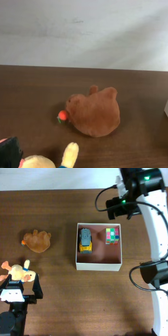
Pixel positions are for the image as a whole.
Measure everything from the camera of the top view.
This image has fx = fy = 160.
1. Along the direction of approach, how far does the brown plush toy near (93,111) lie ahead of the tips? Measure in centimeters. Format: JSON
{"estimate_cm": 18}
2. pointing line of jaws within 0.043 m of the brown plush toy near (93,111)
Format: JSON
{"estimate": false}
